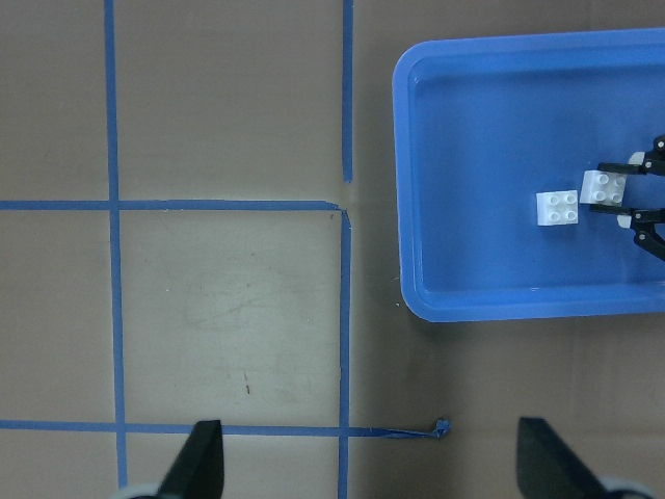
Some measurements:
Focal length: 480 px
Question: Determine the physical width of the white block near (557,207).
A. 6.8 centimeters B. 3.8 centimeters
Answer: B

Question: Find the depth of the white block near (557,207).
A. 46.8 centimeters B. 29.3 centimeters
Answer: A

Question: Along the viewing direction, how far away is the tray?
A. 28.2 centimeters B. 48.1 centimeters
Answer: B

